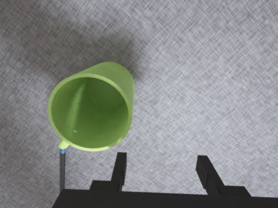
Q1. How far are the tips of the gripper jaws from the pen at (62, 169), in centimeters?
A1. 22.4

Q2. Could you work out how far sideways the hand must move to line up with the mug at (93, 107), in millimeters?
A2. 87 left

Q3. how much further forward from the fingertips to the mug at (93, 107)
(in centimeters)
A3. 10.8

